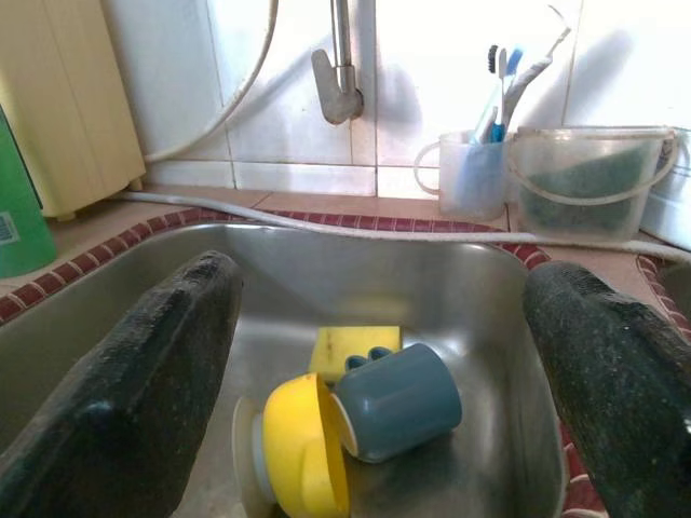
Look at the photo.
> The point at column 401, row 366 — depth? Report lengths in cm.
About 37.8 cm.
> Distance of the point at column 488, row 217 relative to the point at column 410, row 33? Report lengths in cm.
About 20.3 cm.
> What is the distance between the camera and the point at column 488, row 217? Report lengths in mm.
About 433 mm.
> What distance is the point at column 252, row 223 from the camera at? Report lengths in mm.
About 489 mm.
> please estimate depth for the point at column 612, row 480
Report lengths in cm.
About 6.9 cm.
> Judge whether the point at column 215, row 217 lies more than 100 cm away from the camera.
Nope.
